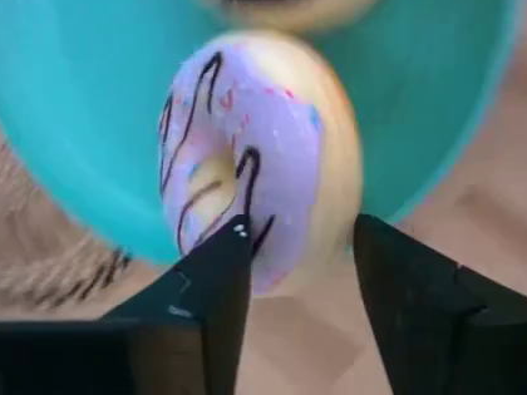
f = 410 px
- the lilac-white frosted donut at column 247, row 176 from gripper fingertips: 1 inch
